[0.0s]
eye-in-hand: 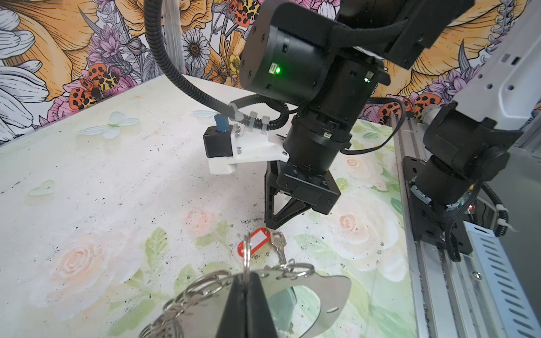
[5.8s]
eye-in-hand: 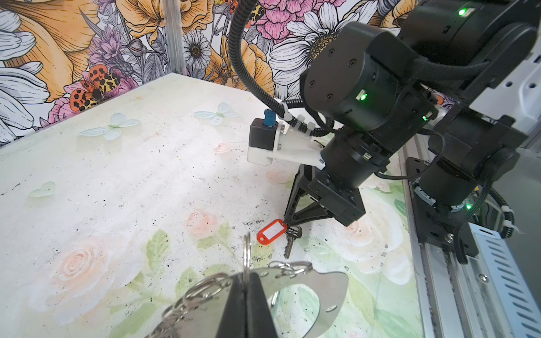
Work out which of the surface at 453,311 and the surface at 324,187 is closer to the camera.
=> surface at 324,187
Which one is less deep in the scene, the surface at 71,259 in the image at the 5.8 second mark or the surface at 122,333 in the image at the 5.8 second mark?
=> surface at 122,333 in the image at the 5.8 second mark
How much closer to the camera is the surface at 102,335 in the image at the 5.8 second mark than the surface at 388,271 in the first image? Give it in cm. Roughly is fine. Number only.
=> 10
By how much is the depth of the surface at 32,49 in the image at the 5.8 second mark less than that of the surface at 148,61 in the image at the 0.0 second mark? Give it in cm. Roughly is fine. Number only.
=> 29
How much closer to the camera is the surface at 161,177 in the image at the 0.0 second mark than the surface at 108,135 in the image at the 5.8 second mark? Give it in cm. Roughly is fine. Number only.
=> 6
